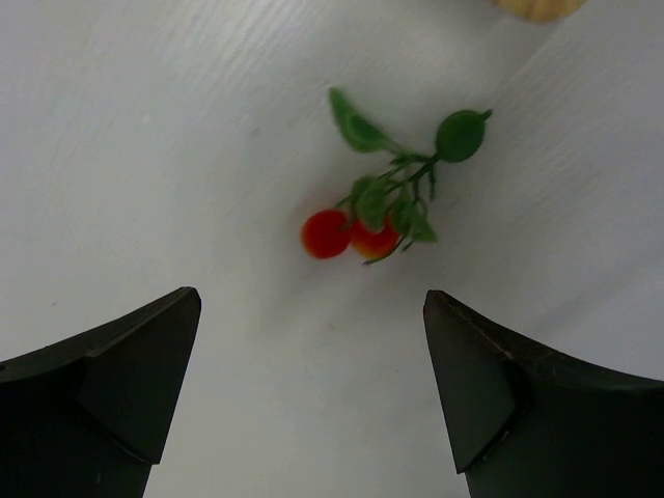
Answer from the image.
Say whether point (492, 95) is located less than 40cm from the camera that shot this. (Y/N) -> Y
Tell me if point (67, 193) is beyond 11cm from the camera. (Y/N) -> Y
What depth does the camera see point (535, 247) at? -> 20.6cm
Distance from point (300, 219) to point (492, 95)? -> 10.6cm
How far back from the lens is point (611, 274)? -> 20.8cm
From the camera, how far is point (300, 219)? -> 21.4cm
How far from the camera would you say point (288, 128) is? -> 19.2cm
